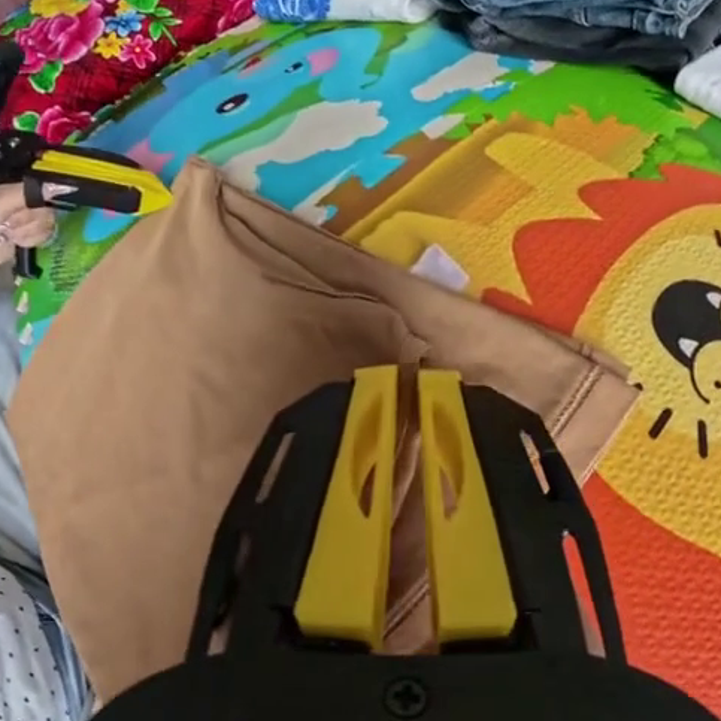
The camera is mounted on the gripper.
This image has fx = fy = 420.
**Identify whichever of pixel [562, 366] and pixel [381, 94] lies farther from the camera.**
Pixel [381, 94] is more distant.

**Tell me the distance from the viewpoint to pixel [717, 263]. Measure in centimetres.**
26.3 cm or so.

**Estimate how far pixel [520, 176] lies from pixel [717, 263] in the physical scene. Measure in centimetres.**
Close to 20.2 cm.

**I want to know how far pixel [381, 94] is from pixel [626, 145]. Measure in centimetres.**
Roughly 33.7 cm in a straight line.

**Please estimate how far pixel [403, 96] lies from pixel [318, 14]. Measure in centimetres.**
~45.7 cm

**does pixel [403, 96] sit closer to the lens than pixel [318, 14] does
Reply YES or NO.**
YES.

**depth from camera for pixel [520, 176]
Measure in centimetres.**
The depth is 37.0 cm.

